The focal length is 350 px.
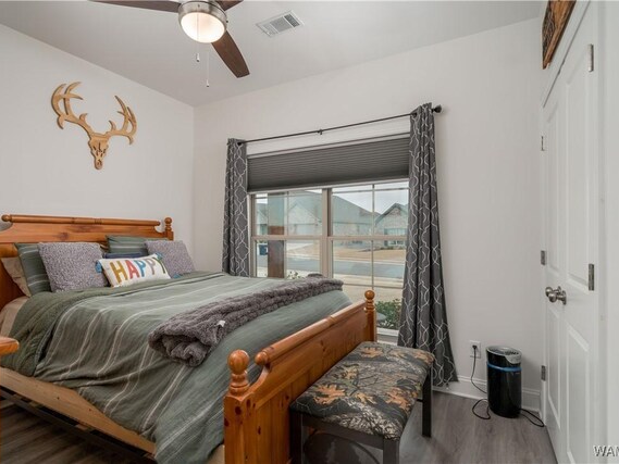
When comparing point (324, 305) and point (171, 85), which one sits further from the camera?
point (171, 85)

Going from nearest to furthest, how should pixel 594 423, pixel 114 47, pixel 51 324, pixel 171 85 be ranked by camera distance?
pixel 594 423 → pixel 51 324 → pixel 114 47 → pixel 171 85

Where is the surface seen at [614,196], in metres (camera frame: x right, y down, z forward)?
(0.87, -0.10, 1.03)

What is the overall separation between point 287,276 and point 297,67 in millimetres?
2011

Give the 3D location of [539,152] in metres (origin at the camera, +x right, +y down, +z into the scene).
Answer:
(1.55, -0.54, 2.41)

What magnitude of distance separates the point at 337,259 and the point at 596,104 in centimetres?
237

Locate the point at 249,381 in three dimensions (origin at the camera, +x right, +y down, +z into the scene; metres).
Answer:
(-0.23, 0.57, 1.30)

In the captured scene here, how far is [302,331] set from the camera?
1.51 metres

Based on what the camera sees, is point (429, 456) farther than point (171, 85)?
No

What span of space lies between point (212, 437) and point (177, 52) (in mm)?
2825

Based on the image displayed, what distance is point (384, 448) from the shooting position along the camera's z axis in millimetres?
1276

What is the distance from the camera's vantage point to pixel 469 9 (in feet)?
7.69

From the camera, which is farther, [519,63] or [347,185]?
[347,185]

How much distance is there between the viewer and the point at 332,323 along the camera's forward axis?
1771 millimetres

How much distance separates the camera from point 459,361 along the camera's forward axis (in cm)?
263

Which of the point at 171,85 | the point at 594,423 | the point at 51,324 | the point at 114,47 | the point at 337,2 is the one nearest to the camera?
the point at 594,423

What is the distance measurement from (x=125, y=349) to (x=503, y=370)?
2.20m

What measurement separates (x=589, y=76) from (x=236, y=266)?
9.62ft

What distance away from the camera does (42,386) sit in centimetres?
181

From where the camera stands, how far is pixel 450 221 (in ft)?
8.80

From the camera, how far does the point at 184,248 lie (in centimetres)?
329

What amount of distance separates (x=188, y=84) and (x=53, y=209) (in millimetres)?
1689

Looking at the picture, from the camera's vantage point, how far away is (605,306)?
3.54 ft
